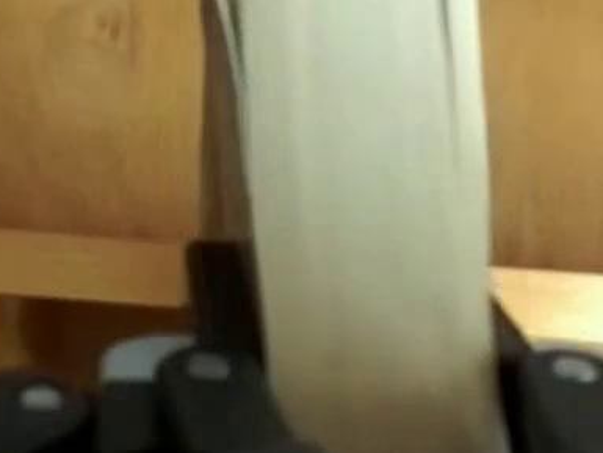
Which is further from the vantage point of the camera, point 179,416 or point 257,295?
point 257,295

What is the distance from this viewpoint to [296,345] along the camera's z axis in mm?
142

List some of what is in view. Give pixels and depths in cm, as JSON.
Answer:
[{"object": "book", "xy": [362, 140], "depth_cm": 15.2}]

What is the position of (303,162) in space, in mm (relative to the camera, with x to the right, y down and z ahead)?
(0, -8, 149)

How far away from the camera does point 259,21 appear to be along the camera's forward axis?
0.503ft

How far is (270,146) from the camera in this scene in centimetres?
14.9

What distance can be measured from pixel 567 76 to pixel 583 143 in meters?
0.027

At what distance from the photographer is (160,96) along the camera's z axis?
0.458m

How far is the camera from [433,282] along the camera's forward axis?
0.149m

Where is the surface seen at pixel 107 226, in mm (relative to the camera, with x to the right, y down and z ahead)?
(-78, 0, 458)

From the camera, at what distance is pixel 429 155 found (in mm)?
154

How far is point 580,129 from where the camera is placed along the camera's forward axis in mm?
477

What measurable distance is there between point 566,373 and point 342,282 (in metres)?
0.028

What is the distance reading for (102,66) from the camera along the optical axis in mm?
455

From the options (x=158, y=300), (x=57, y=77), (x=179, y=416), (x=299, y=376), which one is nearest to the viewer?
(x=179, y=416)

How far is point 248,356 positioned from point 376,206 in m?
0.029

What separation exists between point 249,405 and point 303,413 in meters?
0.019

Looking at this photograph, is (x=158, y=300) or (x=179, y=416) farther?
(x=158, y=300)
